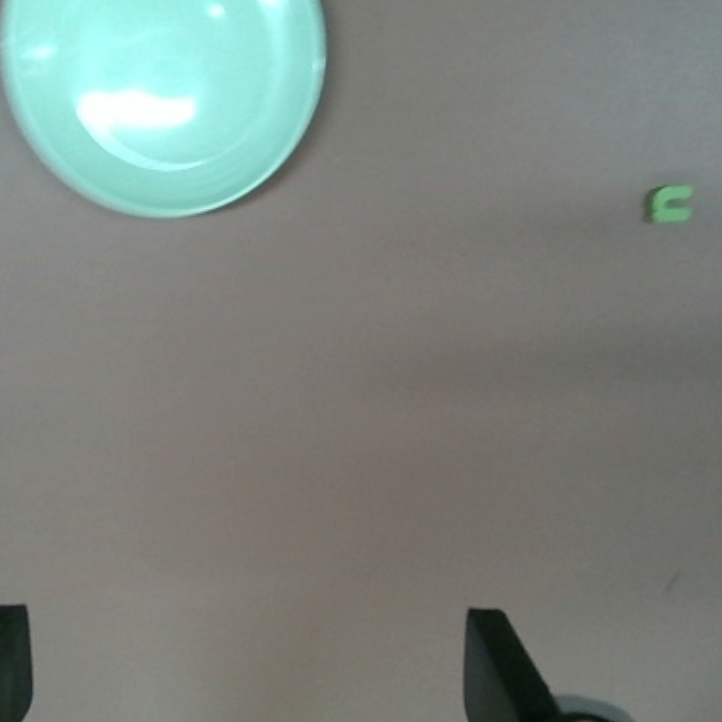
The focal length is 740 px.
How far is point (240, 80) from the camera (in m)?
0.482
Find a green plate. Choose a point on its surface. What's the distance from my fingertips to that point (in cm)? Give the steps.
Where the fingertips would meet: pixel (247, 649), depth ~ 16.4 cm
Green plate: pixel (162, 29), depth ~ 47.5 cm
Ahead = object depth - fingertip depth = 47.5 - 16.4 = 31.1 cm
Right of the fingertips ~ -7.4 cm
Down from the fingertips ~ -28.3 cm
Total distance = sqrt(ahead**2 + right**2 + down**2) = sqrt(31.1**2 + (-7.4)**2 + (-28.3)**2) = 42.7 cm
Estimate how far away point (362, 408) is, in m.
0.542
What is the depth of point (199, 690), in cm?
60.8
